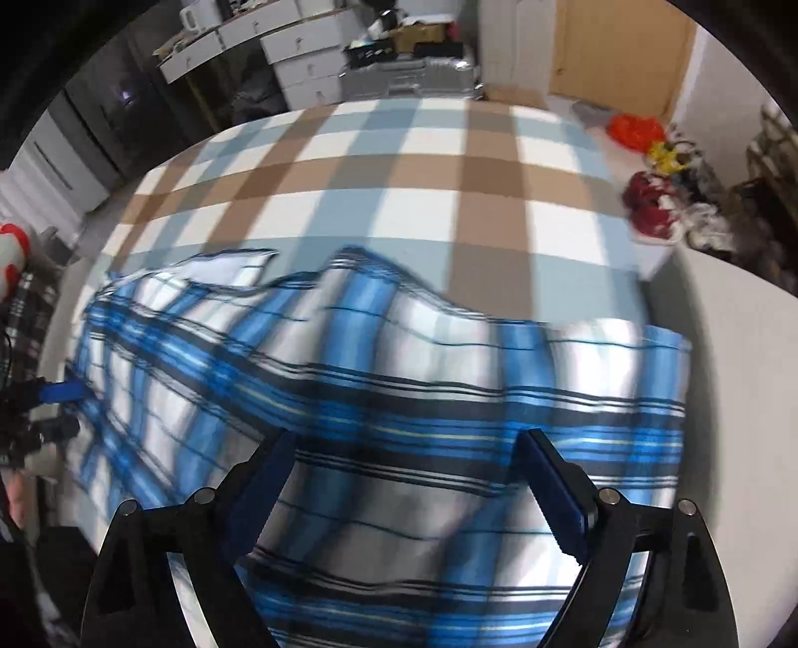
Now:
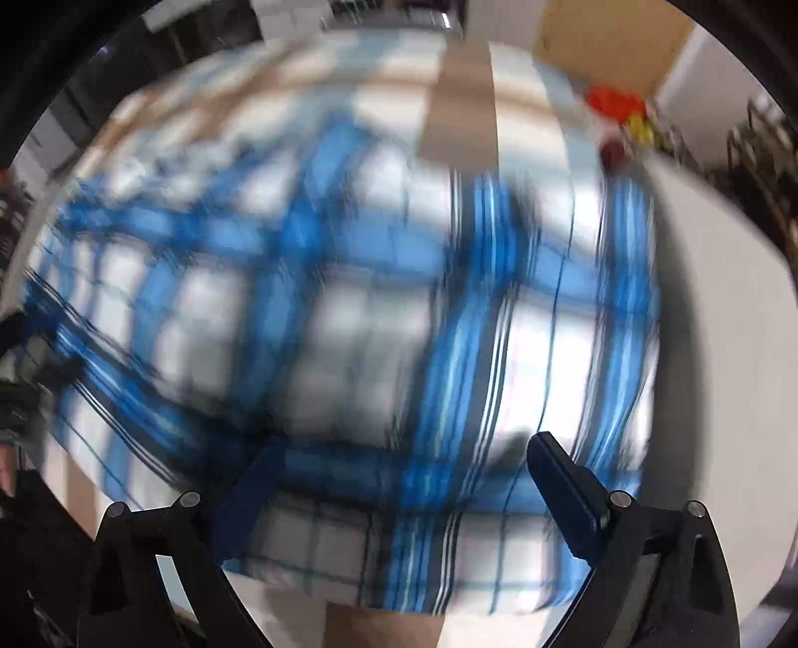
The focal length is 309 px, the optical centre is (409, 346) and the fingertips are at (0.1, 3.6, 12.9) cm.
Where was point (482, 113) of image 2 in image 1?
[512, 203]
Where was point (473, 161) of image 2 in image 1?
[504, 276]
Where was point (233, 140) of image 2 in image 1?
[254, 247]
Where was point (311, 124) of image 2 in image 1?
[333, 249]
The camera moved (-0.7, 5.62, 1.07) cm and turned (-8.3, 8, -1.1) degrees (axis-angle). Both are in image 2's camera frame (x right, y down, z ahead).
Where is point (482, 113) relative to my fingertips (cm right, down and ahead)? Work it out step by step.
Same point in image 1: (512, 203)
Lens distortion: too large to triangulate
Depth ≈ 20.7 cm
Right of the camera ≈ 6.4 cm
Down from the camera ≈ -20.4 cm
From the fingertips = (right, down, depth) − fingertips = (6.4, -20.4, 20.7) − (0.1, 3.6, 12.9) = (6.3, -24.0, 7.8) cm
If I closed now, would that point be between the fingertips? no
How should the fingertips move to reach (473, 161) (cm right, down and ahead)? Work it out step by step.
Same point in image 1: (504, 276)
Lens distortion: too large to triangulate
Depth ≈ 18.4 cm
Right of the camera ≈ 4.5 cm
Down from the camera ≈ -13.0 cm
From the fingertips = (right, down, depth) − fingertips = (4.5, -13.0, 18.4) − (0.1, 3.6, 12.9) = (4.4, -16.6, 5.5) cm
If I closed now, would that point be between the fingertips? no
